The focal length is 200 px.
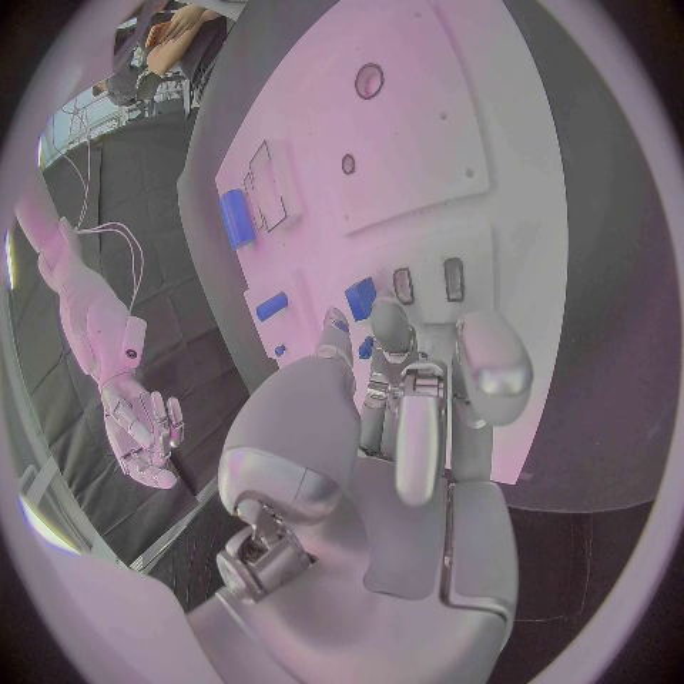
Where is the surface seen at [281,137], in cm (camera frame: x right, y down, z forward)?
(-6.1, -16.0, 14.3)

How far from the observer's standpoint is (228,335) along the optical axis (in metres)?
0.529

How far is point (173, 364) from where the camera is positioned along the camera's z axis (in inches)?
31.26

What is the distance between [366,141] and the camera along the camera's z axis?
103 millimetres

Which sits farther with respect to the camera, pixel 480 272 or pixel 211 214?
pixel 211 214

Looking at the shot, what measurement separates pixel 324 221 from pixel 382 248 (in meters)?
0.060

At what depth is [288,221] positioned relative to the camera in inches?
6.98

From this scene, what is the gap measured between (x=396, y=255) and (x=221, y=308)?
1.668 feet

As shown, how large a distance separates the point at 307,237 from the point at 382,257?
8.5 cm

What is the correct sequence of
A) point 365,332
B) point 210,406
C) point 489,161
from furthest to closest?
point 210,406 → point 365,332 → point 489,161

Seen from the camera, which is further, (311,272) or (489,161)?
(311,272)

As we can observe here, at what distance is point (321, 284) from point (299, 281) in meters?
0.029

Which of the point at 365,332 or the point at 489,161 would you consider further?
the point at 365,332

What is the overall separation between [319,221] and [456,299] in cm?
12.6

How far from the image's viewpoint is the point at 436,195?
95 mm

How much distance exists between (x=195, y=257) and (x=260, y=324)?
39.4 cm

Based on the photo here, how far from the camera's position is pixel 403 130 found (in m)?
0.087

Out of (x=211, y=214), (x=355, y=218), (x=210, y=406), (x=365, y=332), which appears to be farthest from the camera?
(x=210, y=406)

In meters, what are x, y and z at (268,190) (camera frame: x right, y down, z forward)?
(-0.074, -0.121, 0.160)

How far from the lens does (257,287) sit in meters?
0.267

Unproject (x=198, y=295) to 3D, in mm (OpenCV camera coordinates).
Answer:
(-804, -211, 886)

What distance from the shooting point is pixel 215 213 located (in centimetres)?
28.8

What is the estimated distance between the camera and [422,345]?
156mm
